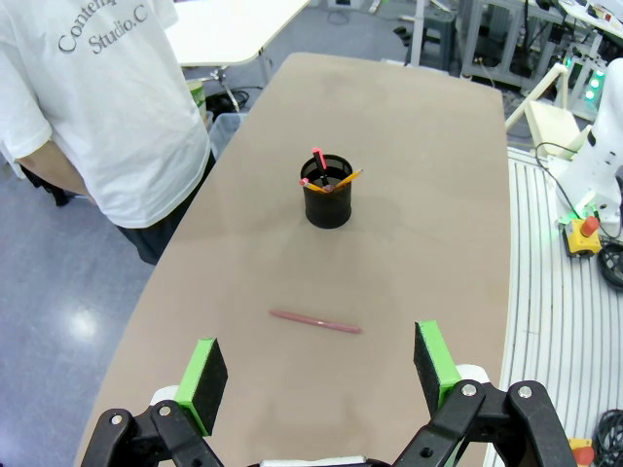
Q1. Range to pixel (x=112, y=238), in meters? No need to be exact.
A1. That's 1.78 meters.

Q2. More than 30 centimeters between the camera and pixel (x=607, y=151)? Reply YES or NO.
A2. YES

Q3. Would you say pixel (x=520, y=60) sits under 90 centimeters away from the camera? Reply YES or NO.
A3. NO

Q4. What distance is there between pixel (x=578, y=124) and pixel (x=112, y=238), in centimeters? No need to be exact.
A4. Roughly 330 centimeters in a straight line.

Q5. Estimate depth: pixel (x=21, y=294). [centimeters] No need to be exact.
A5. Pixel (x=21, y=294) sits about 163 centimeters away.

